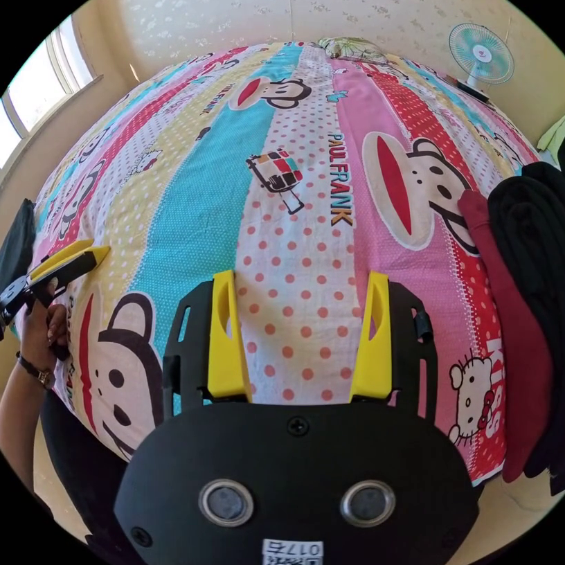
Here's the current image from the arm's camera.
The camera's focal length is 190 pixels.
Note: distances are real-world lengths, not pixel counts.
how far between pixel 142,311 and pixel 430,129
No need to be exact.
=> 0.45m
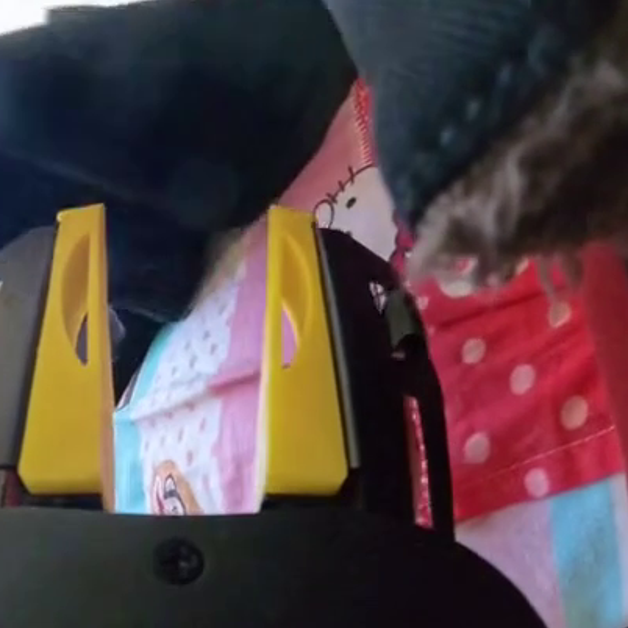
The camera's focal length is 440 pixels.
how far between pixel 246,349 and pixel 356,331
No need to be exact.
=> 0.14m
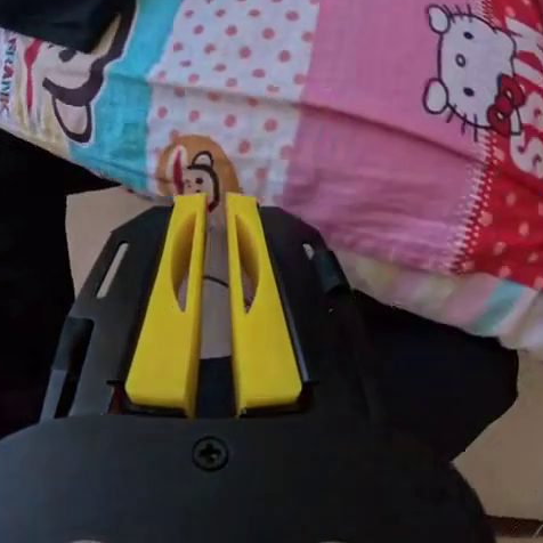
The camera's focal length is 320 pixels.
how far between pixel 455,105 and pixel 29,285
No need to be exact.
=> 0.49m
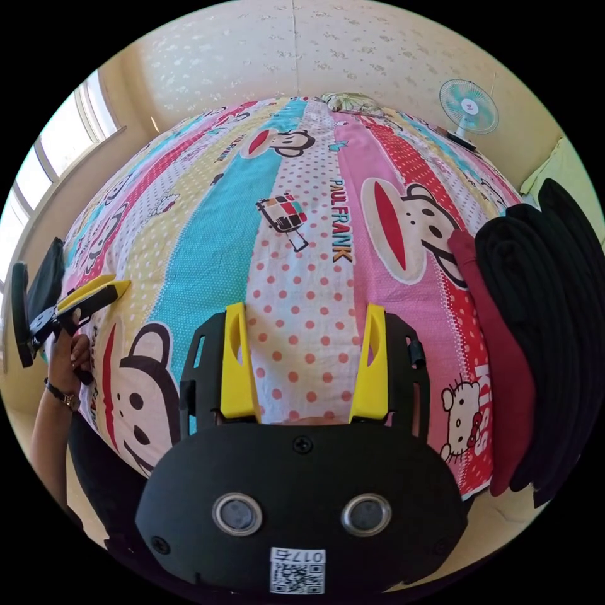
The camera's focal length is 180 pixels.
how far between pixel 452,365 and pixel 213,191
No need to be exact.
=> 0.36m
